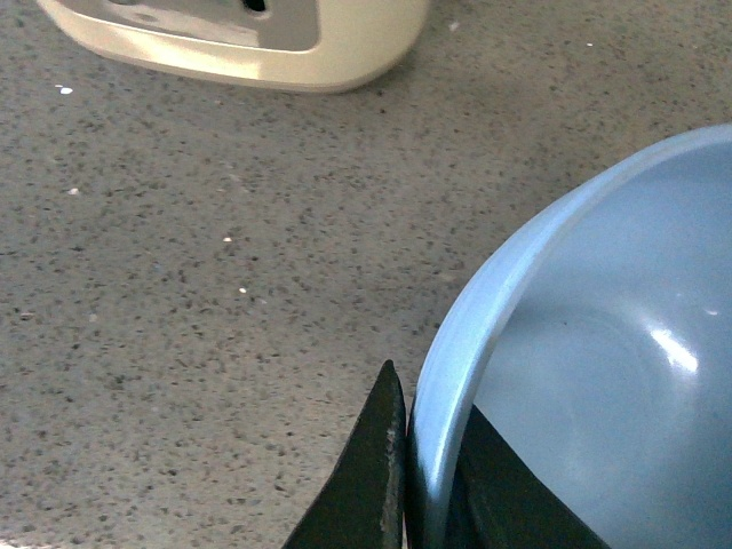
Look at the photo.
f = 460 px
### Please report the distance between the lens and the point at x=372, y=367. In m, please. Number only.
0.180

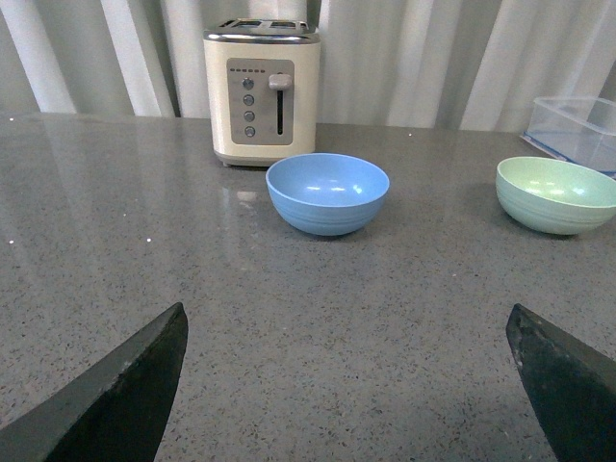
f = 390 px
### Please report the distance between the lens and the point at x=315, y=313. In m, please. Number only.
0.322

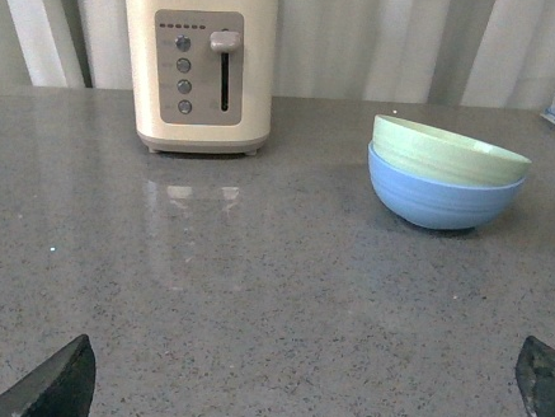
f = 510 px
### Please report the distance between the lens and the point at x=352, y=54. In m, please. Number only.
0.792

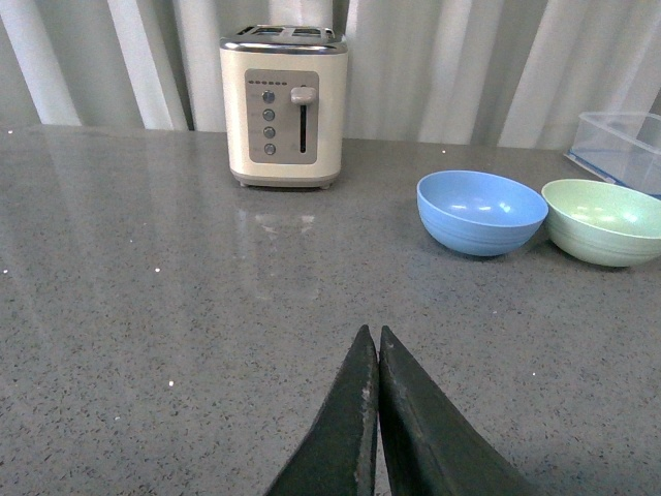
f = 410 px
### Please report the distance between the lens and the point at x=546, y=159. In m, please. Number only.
0.726

